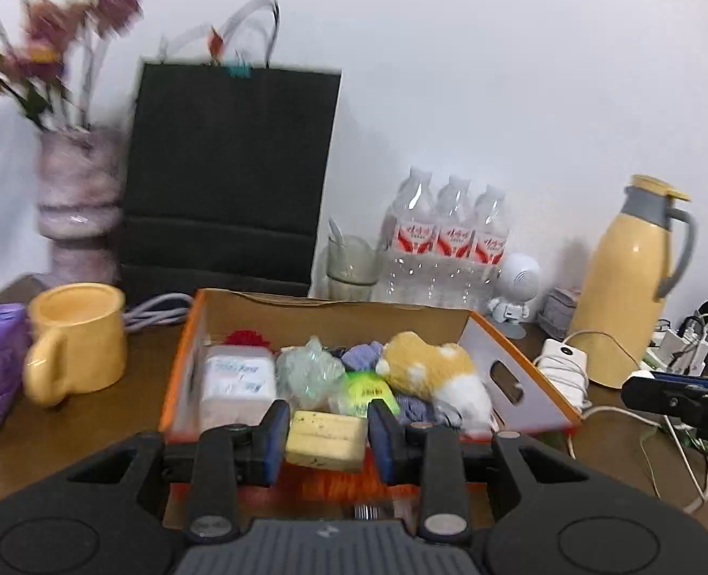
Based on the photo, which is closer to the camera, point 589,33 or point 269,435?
point 269,435

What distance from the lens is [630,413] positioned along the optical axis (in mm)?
440

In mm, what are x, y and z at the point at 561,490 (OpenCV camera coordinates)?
(41, 38, 63)

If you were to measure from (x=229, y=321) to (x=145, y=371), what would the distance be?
0.11 metres

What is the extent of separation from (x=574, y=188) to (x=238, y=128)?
0.56m

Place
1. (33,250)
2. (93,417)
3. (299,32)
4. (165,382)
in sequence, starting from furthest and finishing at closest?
(33,250) > (299,32) > (165,382) > (93,417)

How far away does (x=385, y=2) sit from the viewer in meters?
0.48

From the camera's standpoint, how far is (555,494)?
6.2 centimetres

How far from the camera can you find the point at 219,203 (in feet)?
1.50

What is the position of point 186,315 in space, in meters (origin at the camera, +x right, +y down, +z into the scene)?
(-0.208, 0.034, 0.468)

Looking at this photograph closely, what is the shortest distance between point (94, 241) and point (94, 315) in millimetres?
158

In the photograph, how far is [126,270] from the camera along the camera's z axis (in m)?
0.46

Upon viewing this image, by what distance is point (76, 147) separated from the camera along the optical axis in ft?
1.28

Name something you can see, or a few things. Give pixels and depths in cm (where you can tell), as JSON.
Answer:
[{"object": "green ball", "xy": [363, 390]}, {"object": "orange cardboard box", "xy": [511, 352], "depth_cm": 41.1}, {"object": "pale yellow sponge block", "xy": [326, 439], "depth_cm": 12.2}, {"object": "yellow mug", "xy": [80, 337], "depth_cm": 29.2}, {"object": "glass", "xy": [350, 265]}, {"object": "black paper bag", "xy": [230, 176], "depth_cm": 44.9}]

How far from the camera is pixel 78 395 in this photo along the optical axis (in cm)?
30.3

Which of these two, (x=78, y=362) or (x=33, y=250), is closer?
(x=78, y=362)

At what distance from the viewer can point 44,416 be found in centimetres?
26.4

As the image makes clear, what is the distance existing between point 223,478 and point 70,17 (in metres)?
0.47
